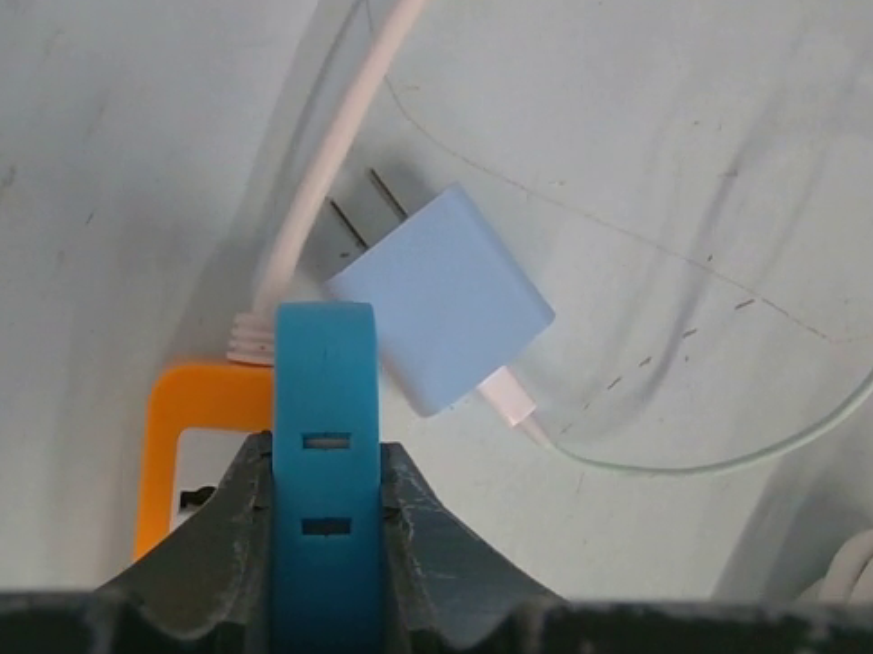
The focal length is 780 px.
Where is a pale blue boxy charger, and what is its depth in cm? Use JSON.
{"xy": [442, 283], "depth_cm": 18.4}
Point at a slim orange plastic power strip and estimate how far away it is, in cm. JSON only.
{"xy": [208, 393], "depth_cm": 17.5}
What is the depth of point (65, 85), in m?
0.194
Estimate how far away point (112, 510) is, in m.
0.202
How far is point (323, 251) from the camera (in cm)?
20.6
